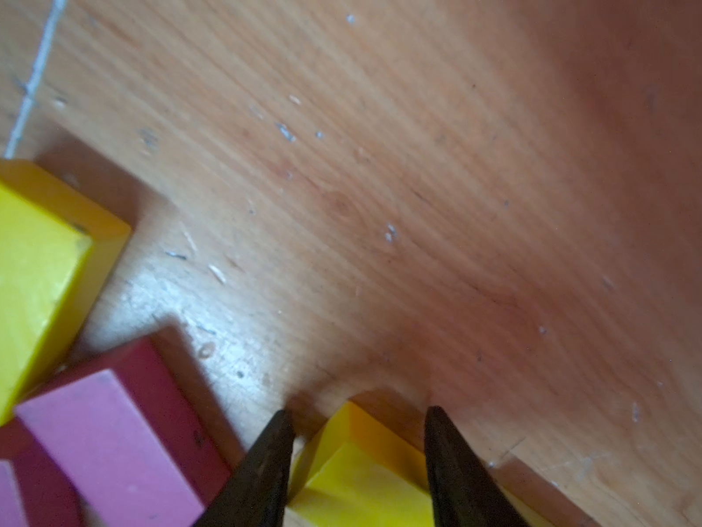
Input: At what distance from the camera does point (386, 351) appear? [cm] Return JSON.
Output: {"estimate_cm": 9.4}
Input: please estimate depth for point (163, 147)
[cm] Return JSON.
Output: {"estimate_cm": 7.8}
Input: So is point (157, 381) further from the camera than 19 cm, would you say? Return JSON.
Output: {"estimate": false}
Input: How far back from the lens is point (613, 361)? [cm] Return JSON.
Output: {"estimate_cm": 9.8}
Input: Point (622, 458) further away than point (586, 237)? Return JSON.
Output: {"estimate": true}
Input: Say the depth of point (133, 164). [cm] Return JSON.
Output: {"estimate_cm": 7.9}
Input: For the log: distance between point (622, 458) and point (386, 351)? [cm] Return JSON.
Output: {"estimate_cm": 10.2}
